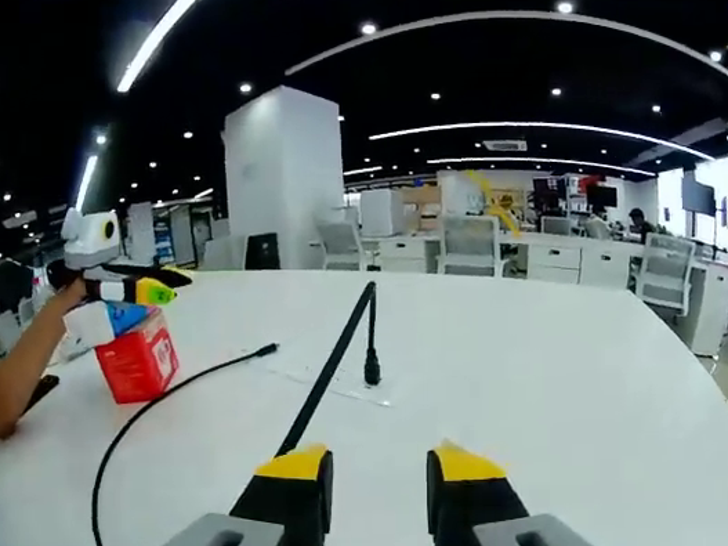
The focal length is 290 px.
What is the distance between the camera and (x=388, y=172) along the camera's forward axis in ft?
18.16

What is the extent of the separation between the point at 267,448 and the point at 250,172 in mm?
3287

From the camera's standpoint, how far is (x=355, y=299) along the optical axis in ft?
2.25

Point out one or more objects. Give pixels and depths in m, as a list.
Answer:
- plug (370, 366): 0.307 m
- strip (329, 369): 0.132 m

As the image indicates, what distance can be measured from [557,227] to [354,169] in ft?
12.54

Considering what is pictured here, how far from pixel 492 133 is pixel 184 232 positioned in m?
6.32

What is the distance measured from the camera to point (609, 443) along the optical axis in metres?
0.15

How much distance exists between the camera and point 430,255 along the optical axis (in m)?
2.29

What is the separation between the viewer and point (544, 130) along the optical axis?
436.9 cm

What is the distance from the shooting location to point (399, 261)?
7.764 feet

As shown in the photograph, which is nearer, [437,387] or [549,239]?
[437,387]

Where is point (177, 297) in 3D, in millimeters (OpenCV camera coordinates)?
(-698, 73, 929)

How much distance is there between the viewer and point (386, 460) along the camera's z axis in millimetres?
199

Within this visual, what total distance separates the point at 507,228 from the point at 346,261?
1.49 metres

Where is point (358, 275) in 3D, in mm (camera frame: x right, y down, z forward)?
(-18, 9, 955)

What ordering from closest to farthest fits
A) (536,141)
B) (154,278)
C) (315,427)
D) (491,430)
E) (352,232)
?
(491,430)
(315,427)
(154,278)
(352,232)
(536,141)

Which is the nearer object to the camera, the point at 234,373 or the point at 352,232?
the point at 234,373

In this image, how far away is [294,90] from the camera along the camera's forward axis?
2738 mm
